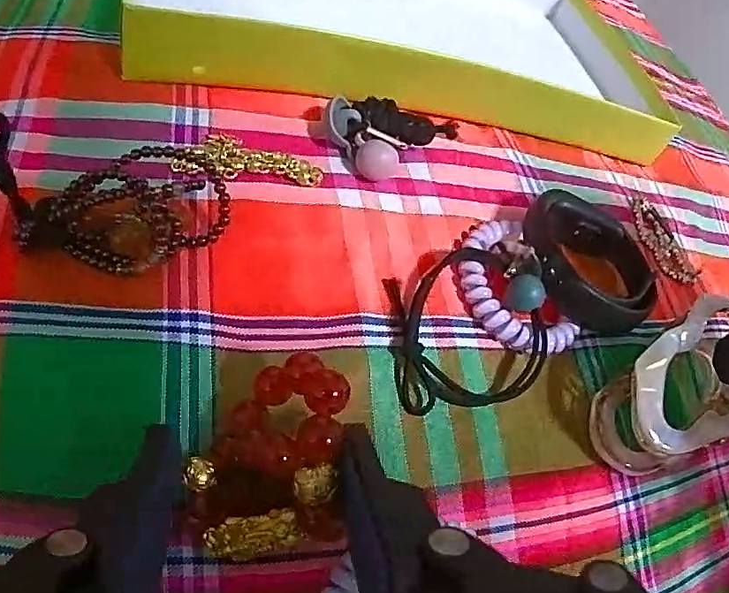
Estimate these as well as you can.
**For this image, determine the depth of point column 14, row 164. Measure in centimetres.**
14.7 cm

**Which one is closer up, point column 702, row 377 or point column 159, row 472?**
point column 159, row 472

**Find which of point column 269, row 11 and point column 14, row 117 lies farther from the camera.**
point column 269, row 11

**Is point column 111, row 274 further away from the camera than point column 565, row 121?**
nope

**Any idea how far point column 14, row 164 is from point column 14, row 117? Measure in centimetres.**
2.4 cm

